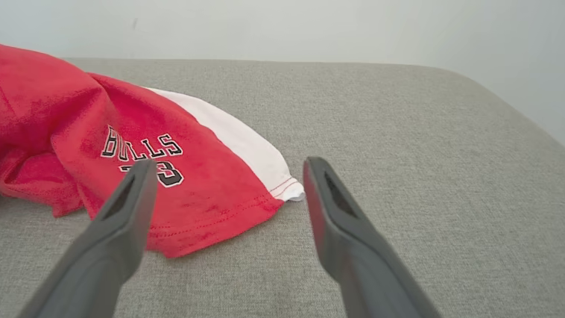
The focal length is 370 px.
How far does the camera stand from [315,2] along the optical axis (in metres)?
0.64

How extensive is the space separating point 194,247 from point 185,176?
0.155ft

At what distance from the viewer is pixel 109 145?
22.1 centimetres

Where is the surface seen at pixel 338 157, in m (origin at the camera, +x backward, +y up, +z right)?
(-0.303, 0.002, 0.044)

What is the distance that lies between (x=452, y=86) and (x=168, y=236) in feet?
1.39

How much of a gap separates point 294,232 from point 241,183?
46mm

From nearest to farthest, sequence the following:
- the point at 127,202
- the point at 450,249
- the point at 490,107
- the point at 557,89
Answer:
1. the point at 127,202
2. the point at 450,249
3. the point at 490,107
4. the point at 557,89

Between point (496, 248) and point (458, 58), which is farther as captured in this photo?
point (458, 58)

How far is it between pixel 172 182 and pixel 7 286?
10.7 centimetres

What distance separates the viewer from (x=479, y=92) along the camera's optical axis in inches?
19.41

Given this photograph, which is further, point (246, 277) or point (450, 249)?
point (450, 249)

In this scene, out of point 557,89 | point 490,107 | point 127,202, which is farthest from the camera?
point 557,89

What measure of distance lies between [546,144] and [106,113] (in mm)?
400

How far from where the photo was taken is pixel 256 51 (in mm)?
668

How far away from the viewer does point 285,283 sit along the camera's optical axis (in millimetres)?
206

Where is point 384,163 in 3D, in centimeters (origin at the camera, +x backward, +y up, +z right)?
(-30.4, -0.4, 8.1)

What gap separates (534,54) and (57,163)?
84.4 centimetres

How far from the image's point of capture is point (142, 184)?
3.80 inches

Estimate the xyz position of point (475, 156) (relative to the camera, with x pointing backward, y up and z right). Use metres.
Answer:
(-0.331, 0.002, 0.165)

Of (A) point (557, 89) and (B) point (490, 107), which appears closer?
(B) point (490, 107)

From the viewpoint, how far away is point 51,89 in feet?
0.69

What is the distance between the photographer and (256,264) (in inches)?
8.43

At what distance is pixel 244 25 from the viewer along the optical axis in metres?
0.65
